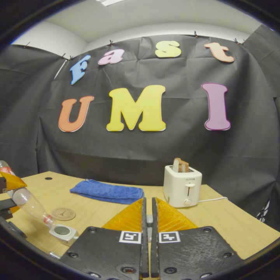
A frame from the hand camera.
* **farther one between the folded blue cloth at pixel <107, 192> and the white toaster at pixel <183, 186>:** folded blue cloth
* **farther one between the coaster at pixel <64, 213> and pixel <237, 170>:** pixel <237, 170>
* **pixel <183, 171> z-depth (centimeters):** 48.0
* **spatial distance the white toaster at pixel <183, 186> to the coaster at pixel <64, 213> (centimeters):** 45.5
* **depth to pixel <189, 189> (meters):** 0.391
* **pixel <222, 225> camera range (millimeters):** 229
